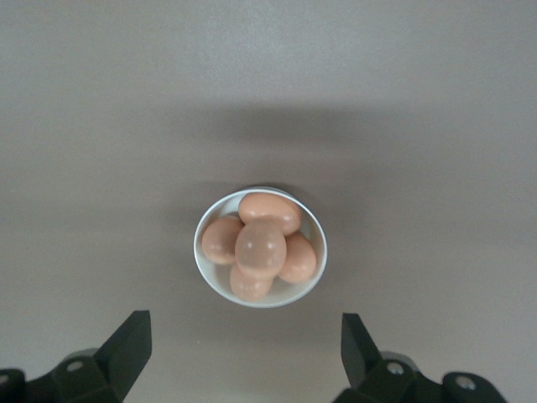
Suppose the fingertips of the gripper sit at the origin. Along the camera axes, x right, y down, z forward, where is the small smooth orange-brown egg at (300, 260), in metres?
(0.038, -0.008, 0.125)

